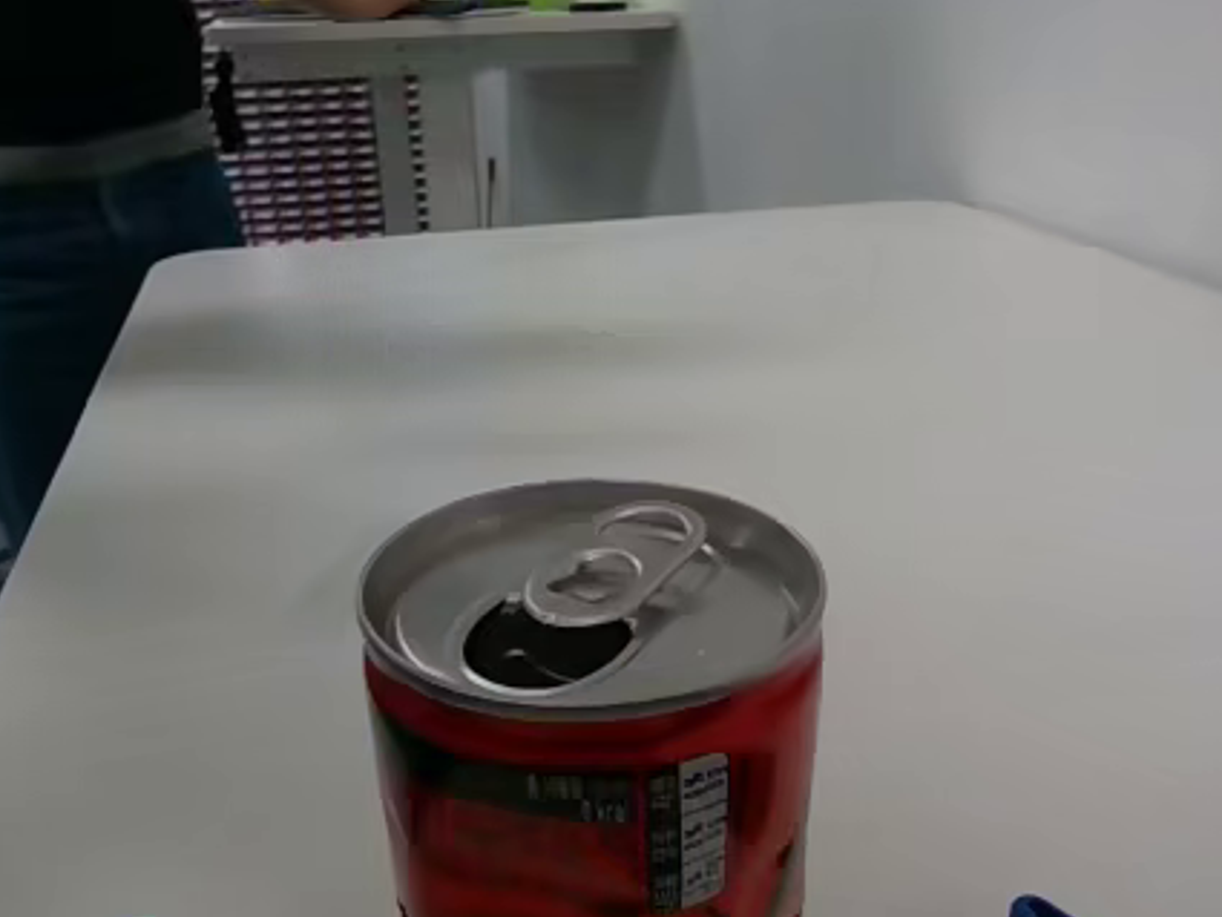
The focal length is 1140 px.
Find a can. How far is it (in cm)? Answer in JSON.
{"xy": [599, 766], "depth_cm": 10.9}
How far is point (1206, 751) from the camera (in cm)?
26.4
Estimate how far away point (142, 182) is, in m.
1.03
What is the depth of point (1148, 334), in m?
0.56
